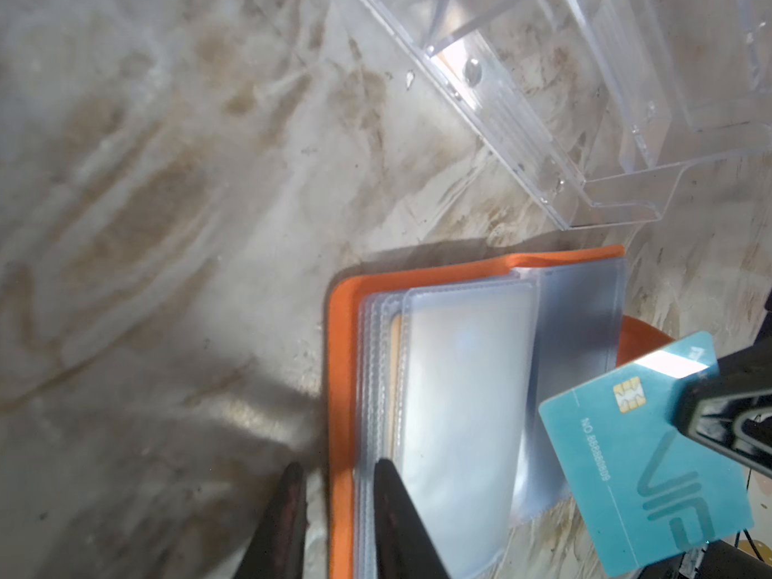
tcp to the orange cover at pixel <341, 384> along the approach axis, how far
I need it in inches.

0.5 inches

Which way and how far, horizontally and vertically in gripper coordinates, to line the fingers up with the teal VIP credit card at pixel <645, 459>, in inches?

right by 4.2 inches, then down by 0.9 inches

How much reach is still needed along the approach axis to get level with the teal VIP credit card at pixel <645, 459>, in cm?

2.5 centimetres

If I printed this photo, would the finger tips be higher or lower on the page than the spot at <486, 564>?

higher

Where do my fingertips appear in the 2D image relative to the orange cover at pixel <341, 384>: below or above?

below

